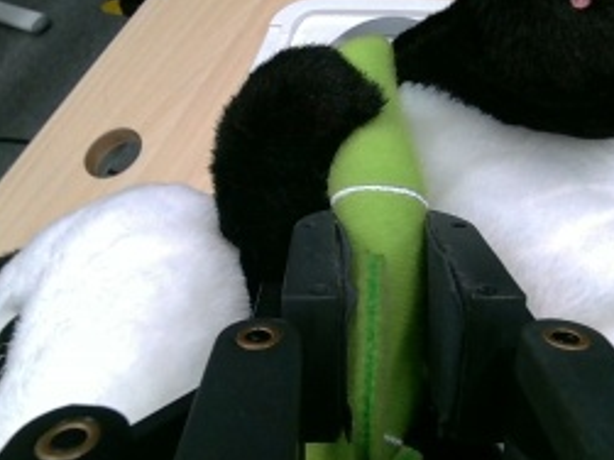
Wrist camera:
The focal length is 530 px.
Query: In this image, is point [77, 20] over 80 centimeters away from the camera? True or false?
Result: true
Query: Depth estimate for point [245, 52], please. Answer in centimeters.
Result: about 45.4 centimeters
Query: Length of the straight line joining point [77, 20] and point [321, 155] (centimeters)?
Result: about 182.6 centimeters
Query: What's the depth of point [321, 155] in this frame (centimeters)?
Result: about 13.0 centimeters
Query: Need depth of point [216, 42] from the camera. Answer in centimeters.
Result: about 47.0 centimeters
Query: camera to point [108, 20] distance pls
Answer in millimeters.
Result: about 1649 millimeters
